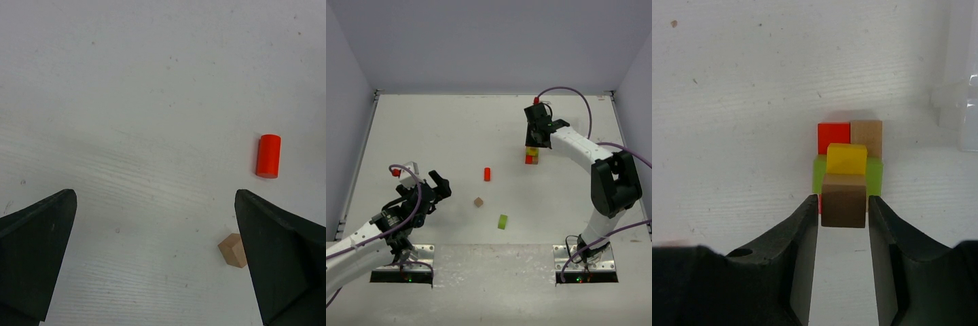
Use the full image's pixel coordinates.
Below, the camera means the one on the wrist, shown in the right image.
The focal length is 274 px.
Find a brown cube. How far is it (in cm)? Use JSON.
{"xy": [844, 194], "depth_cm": 14.5}
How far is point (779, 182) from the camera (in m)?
0.248
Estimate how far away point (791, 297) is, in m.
0.074
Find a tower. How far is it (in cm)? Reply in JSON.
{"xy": [847, 159], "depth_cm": 16.9}
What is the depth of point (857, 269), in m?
0.262
